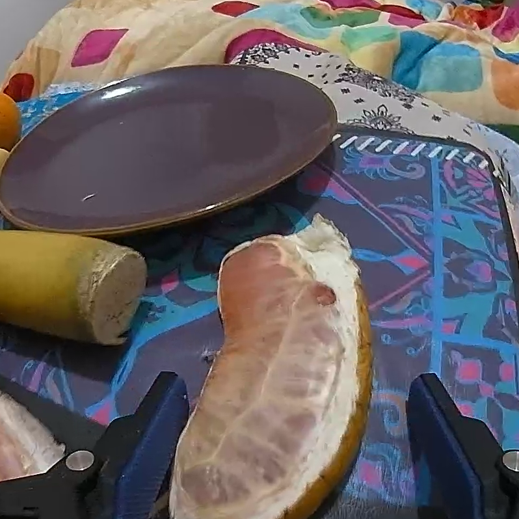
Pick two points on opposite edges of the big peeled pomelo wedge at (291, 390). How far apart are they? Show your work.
Physical size ≈ 4.5 cm
Edge pixels: (208, 370), (368, 409)
Apparent size = √((368 - 208)² + (409 - 370)²) = 165 px
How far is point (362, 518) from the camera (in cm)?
9.7
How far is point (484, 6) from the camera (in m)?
0.77
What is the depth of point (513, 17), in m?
0.57
